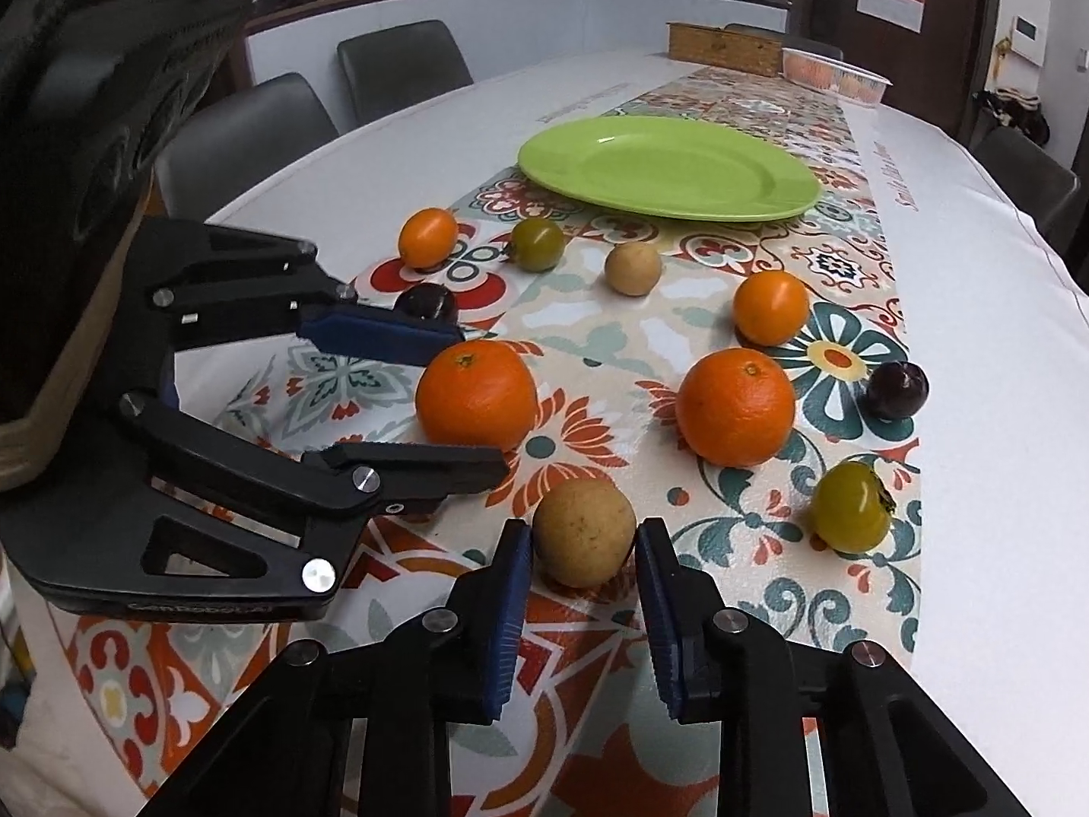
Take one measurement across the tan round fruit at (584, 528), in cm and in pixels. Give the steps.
True size ≈ 3.0 cm
Edges: (584, 477), (584, 590)
Size in the image = 590 - 477 = 113 px
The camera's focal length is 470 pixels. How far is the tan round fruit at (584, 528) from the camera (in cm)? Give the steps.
Distance from the camera = focal length · true size / size in the image = 470 · 3.0 / 113 = 12.5 cm
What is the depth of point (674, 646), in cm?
7.3
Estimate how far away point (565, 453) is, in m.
0.16
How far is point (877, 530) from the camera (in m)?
0.12
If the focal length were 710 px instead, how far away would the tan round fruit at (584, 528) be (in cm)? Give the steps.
Distance from the camera = focal length · true size / size in the image = 710 · 3.0 / 113 = 18.8 cm
